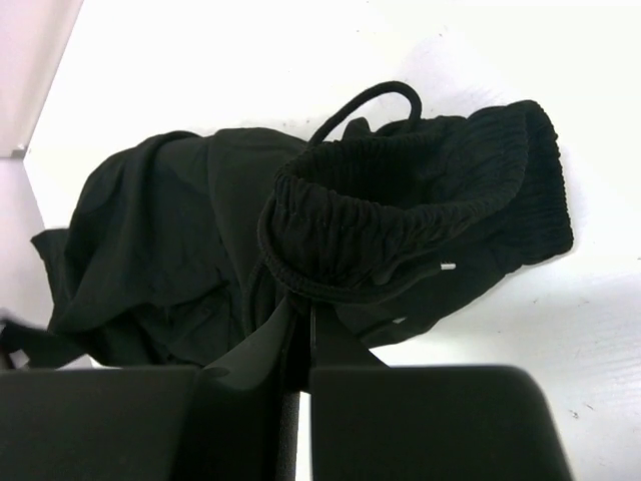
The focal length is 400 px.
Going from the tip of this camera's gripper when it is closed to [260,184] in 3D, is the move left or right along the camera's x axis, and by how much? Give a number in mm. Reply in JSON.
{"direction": "left", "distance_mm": 39}

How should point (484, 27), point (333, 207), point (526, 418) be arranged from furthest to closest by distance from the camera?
point (484, 27), point (333, 207), point (526, 418)

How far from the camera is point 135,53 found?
1.548 ft

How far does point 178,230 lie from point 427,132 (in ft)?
0.85

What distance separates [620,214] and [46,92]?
0.82 metres

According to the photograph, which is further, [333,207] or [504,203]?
[504,203]

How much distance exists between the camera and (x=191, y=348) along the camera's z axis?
40.3cm

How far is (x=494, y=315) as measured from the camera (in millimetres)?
259

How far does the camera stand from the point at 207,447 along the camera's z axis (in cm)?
3.6

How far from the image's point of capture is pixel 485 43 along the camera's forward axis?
0.769 ft

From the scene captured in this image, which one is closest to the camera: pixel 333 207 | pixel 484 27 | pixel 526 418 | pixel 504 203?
pixel 526 418

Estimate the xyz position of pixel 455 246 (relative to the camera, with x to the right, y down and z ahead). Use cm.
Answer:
(7.9, 0.1, 23.4)

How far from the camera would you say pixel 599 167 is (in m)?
0.21

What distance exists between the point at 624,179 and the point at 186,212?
0.33 m

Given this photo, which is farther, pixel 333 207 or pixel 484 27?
pixel 484 27

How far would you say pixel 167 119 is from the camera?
0.45m

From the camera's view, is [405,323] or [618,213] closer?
[618,213]

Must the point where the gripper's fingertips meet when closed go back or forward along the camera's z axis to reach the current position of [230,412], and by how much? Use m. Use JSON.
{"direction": "back", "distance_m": 0.106}

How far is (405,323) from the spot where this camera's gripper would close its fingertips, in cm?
13.1

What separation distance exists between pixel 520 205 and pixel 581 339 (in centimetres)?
8.8

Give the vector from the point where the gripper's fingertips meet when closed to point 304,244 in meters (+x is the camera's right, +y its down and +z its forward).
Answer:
(-0.001, -0.019, -0.015)

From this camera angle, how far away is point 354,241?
0.444 ft

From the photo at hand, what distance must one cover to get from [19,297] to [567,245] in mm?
926

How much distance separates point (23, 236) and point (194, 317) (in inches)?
25.77

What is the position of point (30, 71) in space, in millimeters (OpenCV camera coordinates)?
(-486, -287, 648)

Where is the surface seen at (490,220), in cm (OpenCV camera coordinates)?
(9.7, -1.3, 22.6)

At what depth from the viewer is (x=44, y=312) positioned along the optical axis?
79.0 cm
